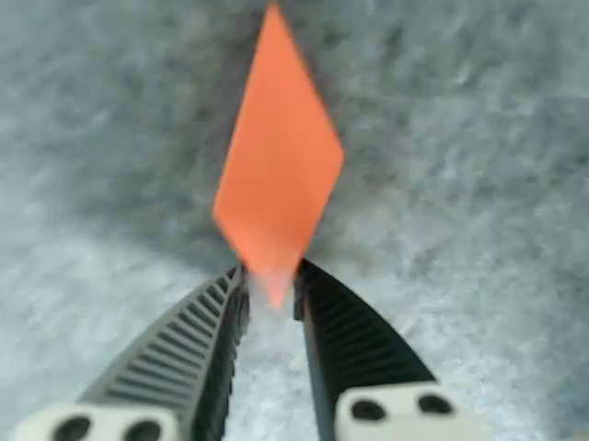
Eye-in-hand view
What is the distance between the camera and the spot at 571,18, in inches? It's about 3.8 inches away.
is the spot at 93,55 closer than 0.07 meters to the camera no
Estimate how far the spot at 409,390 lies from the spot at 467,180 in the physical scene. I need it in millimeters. Just about 66 millimeters.
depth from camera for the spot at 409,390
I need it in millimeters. Close to 75 millimeters.
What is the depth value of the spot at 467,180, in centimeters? Approximately 11.7 centimeters.
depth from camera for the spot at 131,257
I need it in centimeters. That's 11.8 centimeters.
